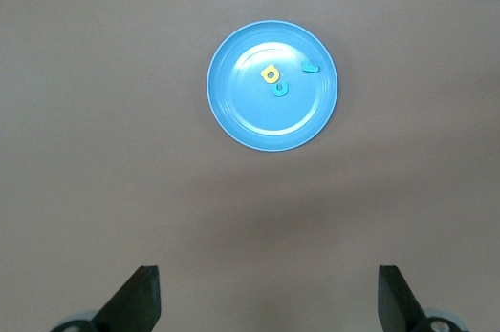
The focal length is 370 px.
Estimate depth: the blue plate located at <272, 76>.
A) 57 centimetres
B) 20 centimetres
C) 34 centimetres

A

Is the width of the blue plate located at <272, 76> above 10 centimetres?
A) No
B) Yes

B

